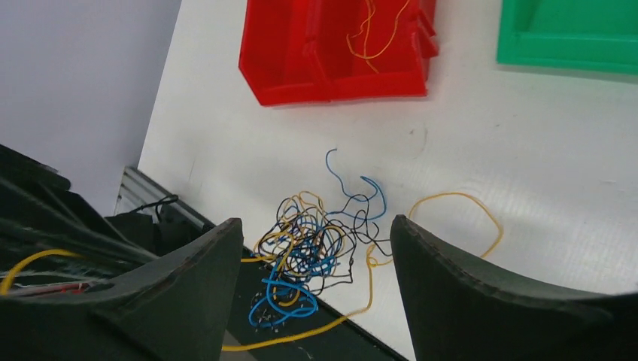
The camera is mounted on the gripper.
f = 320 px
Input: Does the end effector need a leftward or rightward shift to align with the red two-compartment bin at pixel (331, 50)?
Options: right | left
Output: right
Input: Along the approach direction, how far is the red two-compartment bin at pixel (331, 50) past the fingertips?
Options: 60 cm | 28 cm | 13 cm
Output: 28 cm
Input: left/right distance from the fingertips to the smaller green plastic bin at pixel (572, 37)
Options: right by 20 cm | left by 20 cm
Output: right by 20 cm
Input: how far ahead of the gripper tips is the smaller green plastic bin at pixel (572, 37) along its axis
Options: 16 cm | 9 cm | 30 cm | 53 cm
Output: 16 cm
